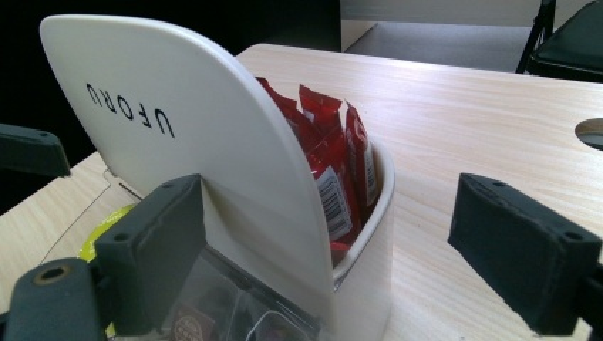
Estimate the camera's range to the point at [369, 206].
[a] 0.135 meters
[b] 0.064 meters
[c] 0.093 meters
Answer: a
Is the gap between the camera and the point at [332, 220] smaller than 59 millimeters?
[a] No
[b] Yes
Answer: a
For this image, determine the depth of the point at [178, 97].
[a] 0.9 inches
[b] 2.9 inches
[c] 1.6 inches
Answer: b
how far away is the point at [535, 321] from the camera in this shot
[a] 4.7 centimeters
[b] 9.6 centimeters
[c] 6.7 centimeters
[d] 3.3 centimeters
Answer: c
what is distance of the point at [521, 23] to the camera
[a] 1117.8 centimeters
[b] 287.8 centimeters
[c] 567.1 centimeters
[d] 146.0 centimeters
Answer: d
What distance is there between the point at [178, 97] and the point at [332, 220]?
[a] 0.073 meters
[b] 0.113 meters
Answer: a
